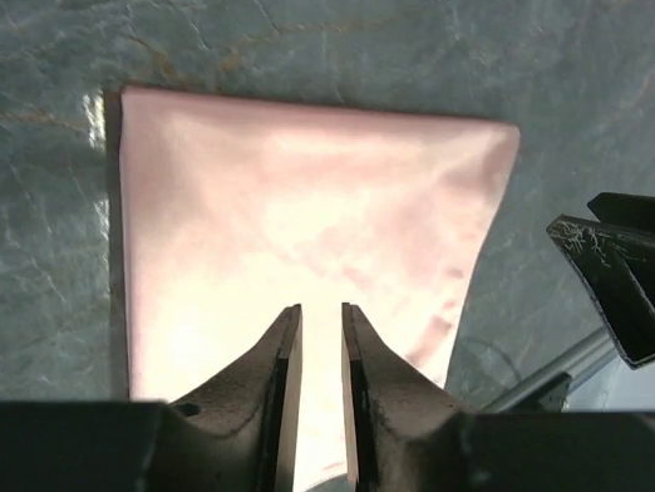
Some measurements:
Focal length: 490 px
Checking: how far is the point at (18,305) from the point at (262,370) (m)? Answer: 0.130 m.
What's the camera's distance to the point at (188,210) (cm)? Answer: 20.6 cm.
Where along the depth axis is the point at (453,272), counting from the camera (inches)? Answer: 13.9 in.
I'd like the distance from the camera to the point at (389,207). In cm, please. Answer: 28.7 cm.
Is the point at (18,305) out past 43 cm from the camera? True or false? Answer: False.
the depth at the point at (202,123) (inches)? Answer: 7.7 in.
